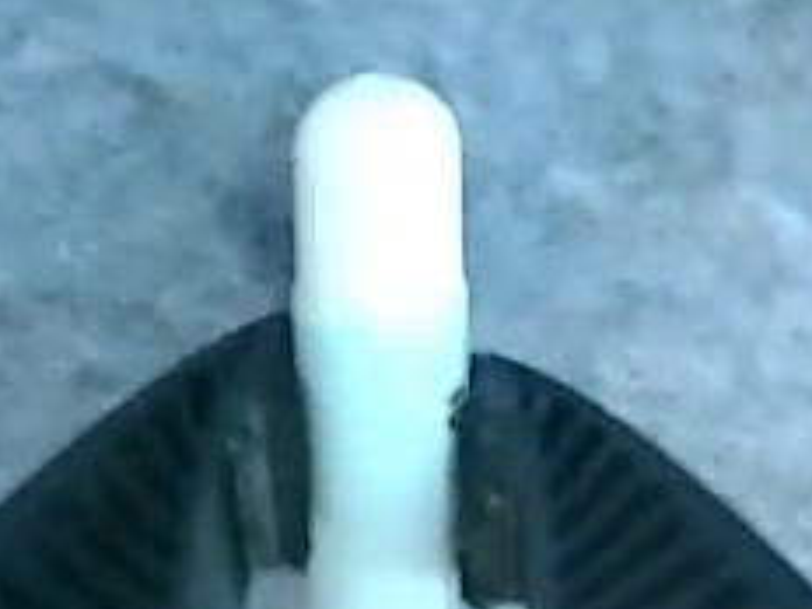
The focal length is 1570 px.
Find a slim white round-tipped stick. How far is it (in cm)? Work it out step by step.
Location: (372, 236)
Edge pixels: (313, 493), (453, 493)
Apparent size = 453 - 313 = 140 px
Actual size ≈ 1.1 cm
Depth = focal length · actual size / apparent size = 1570 · 1.1 / 140 = 12.3 cm
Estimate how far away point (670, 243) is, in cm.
13.8
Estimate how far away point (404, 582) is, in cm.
12.5
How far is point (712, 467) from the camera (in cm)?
14.6
